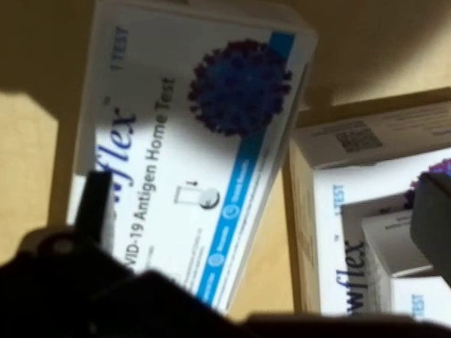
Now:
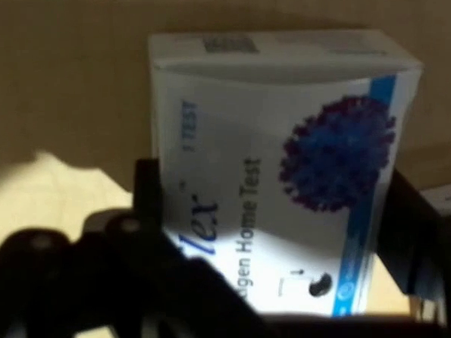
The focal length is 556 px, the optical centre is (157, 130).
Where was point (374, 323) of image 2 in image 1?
on the gripper
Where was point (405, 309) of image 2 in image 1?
[285, 238]
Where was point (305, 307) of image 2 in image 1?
[182, 217]
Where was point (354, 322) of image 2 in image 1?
on the gripper
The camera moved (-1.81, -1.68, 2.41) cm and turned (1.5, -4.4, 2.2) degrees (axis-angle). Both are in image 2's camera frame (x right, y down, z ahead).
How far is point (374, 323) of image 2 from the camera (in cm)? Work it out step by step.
In image 1: it moves with the camera, so can't triangulate
Depth ≈ 9.6 cm
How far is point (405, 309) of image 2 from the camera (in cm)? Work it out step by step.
In image 1: (285, 238)
Lens distortion: small
Corrected for the turn = (285, 238) rotated by (-1.5, 4.4, -2.2) degrees = (336, 250)
Parallax in x = 336 - 405 = -69 px
Pixels from centre = 336 - 157 = 179 px
Depth = (focal length · move right - pixels from centre · move ahead) / parallax = (556 · (-1.81) - 179 · 2.41) / (-69) = (-1006.36 - 431.39) / (-69) = -1437.75 / (-69) = 20.8 cm
